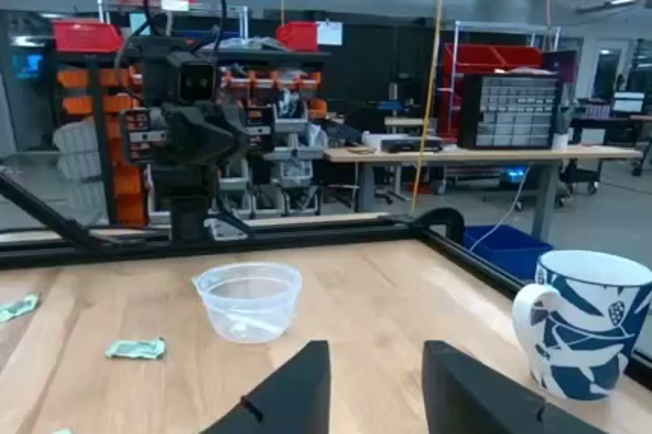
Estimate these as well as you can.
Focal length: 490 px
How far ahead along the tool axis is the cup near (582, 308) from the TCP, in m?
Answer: 0.236
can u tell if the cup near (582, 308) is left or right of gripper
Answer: right
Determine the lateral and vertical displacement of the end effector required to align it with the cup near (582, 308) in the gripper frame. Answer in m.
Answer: right: 0.179, then down: 0.095
